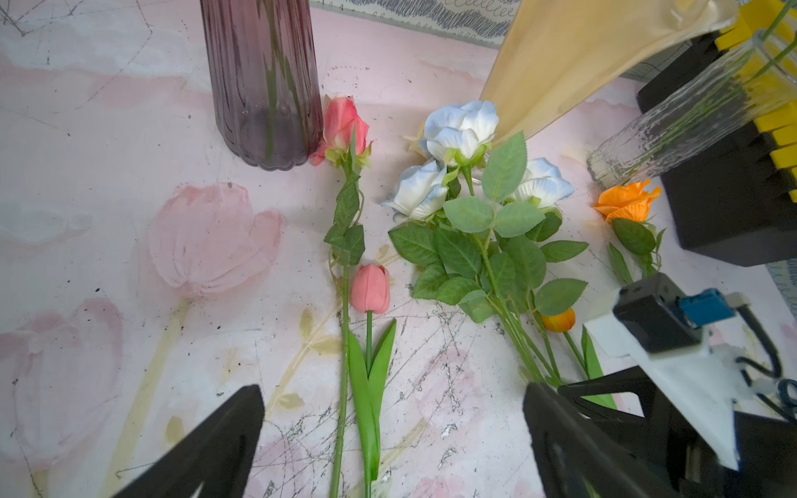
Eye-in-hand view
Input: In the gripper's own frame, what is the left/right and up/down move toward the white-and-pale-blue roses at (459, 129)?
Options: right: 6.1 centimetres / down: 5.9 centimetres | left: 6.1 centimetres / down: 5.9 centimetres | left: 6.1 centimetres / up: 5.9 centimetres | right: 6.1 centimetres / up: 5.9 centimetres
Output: right: 6.1 centimetres / up: 5.9 centimetres
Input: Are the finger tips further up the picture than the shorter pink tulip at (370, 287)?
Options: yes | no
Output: no
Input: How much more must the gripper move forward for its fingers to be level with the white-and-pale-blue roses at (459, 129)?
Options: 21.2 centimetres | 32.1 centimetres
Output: 21.2 centimetres
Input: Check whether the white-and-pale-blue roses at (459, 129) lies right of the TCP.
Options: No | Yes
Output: Yes
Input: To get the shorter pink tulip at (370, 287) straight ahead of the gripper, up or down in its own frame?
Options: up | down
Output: down
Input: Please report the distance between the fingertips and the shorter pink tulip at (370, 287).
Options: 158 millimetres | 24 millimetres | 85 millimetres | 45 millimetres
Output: 158 millimetres
